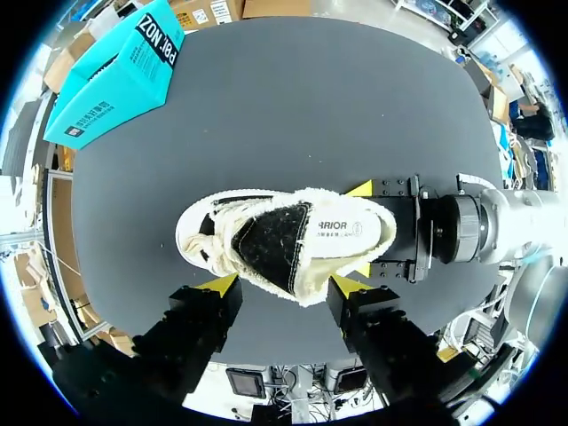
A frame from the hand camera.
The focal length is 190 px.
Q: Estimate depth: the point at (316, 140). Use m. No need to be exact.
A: 0.24 m
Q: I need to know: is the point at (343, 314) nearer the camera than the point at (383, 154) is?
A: Yes
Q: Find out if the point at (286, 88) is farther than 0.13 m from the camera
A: Yes
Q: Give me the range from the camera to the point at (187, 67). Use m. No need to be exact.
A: 0.24 m
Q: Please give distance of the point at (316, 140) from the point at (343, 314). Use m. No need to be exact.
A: 0.22 m
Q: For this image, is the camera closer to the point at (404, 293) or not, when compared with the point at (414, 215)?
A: No
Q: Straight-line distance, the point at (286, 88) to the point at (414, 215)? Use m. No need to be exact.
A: 0.25 m
